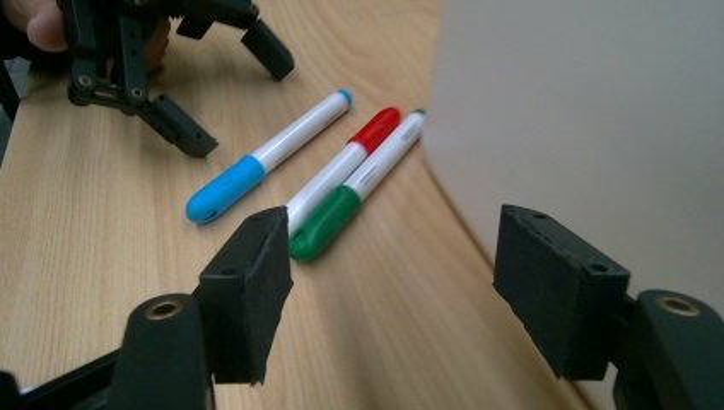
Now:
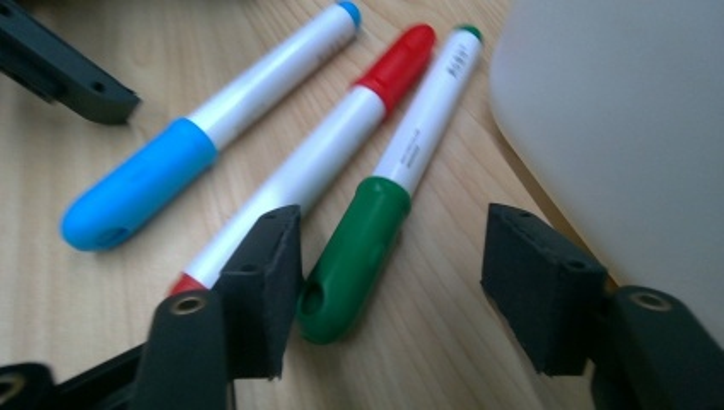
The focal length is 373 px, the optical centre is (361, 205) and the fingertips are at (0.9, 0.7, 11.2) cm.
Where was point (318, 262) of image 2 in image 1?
[306, 224]
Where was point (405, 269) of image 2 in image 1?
[358, 239]
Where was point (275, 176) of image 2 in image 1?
[300, 192]
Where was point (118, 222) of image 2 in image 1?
[214, 207]
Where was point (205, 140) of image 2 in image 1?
[259, 167]
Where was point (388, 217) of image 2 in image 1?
[345, 207]
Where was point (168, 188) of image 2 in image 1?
[239, 191]
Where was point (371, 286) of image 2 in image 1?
[330, 237]
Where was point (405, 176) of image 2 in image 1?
[361, 188]
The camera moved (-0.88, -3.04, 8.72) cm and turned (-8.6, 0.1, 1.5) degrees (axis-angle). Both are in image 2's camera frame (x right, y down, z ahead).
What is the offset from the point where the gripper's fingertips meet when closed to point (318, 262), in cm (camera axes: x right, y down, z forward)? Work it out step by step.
Match in image 1: (306, 224)
Lens distortion: small
Corrected for the turn = (306, 224) rotated by (8.6, -0.1, -1.5) degrees = (305, 169)
Shift in y = 169 − 262 = -93 px
Pixels from centre = 169 − 205 = -36 px
Depth = (focal length × move down − pixels from centre × move ahead) / shift = (373 × (-3.04) − (-36) × 8.72) / (-93) = (-1133.92 − (-313.92)) / (-93) = -820 / (-93) = 8.8 cm
Right of the camera = (x − centre x) × depth / focal length = (318 − 361) × 8.8 / 373 = -1.0 cm
Down from the camera = (y − centre y) × depth / focal length = (262 − 205) × 8.8 / 373 = 1.3 cm
Offset = (right, down, depth) − fingertips = (-1.0, 1.3, 8.8) − (0.9, 0.7, 11.2) = (-1.9, 0.6, -2.4) cm
Is that point where the fingertips would close? maybe
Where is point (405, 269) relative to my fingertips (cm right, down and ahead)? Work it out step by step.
Match in image 1: (358, 239)
Lens distortion: small
Corrected for the turn = (358, 239) rotated by (8.6, -0.1, -1.5) degrees = (358, 183)
Shift in y = 183 − 269 = -86 px
Pixels from centre = 183 − 205 = -22 px
Depth = (focal length × move down − pixels from centre × move ahead) / shift = (373 × (-3.04) − (-22) × 8.72) / (-86) = (-1133.92 − (-191.84)) / (-86) = -942.08 / (-86) = 11.0 cm
Right of the camera = (x − centre x) × depth / focal length = (405 − 361) × 11.0 / 373 = 1.3 cm
Down from the camera = (y − centre y) × depth / focal length = (269 − 205) × 11.0 / 373 = 1.9 cm
Offset = (right, down, depth) − fingertips = (1.3, 1.9, 11.0) − (0.9, 0.7, 11.2) = (0.4, 1.2, -0.2) cm
Is that point where the fingertips would close? maybe
